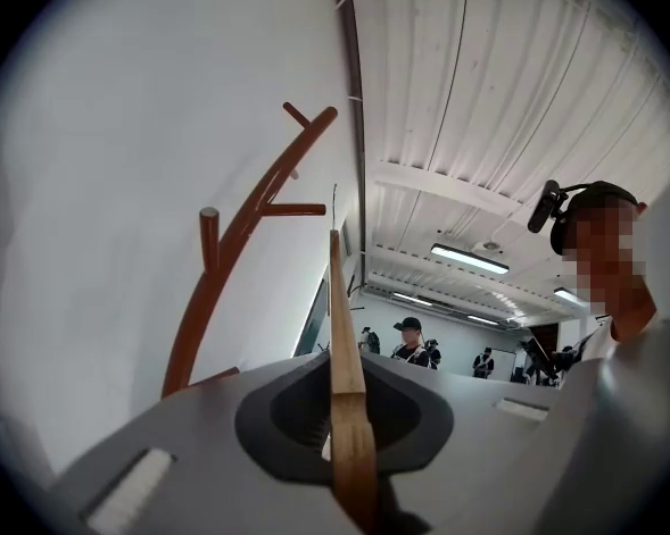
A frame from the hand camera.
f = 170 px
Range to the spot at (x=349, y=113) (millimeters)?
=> 1029
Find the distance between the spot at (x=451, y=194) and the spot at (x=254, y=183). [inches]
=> 62.7
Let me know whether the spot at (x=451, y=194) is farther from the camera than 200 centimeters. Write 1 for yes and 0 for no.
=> 0
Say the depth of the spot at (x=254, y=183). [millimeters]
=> 532
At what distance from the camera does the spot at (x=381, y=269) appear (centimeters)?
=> 386.2
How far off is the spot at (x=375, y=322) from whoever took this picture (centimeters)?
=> 421.1
